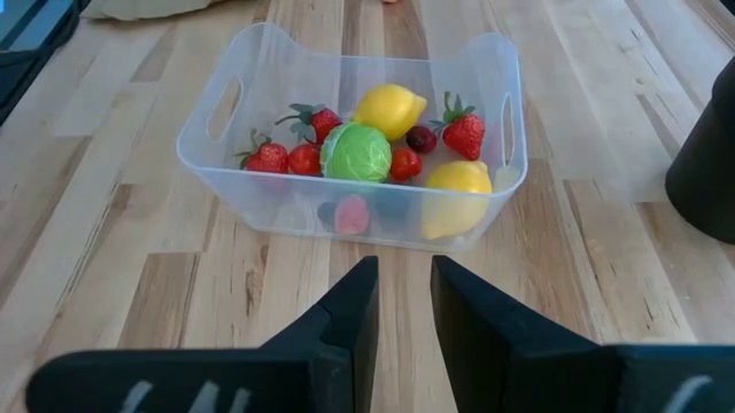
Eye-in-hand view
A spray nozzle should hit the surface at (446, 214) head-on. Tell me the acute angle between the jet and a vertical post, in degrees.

89 deg

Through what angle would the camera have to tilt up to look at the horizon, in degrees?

57 deg

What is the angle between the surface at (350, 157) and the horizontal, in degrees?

21 deg

